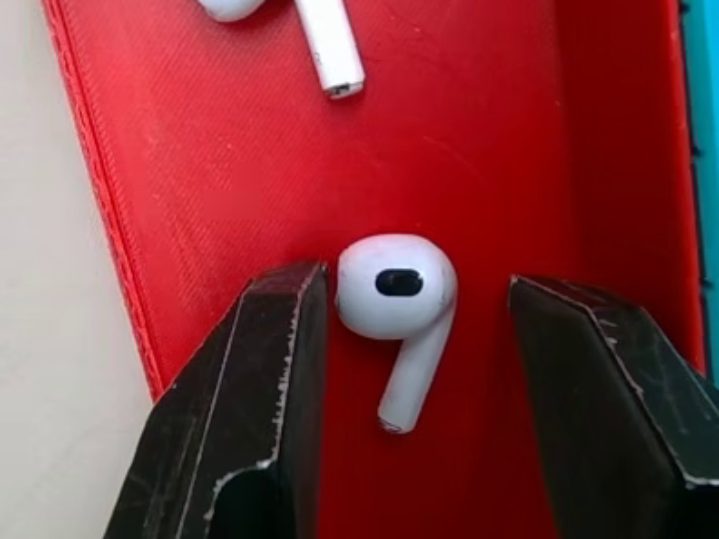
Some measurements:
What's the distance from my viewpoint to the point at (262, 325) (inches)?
~3.0 in
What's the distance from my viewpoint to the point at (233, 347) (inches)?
~2.9 in
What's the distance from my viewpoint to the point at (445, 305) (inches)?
~4.0 in
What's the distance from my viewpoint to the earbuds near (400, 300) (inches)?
~3.9 in
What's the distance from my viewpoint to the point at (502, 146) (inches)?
~4.2 in
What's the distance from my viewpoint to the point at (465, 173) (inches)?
~4.2 in
